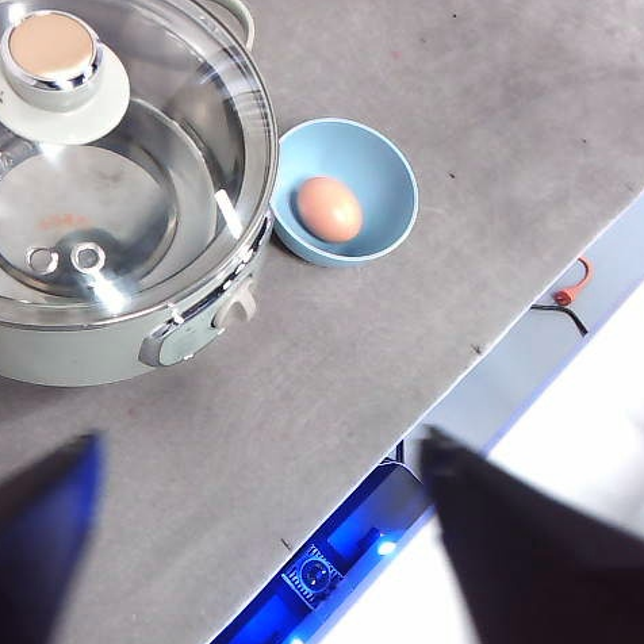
- brown egg pixel: (330, 209)
- approach-axis distance from fingertips to the pale-green steamer seen at (22, 352): 19.5 cm
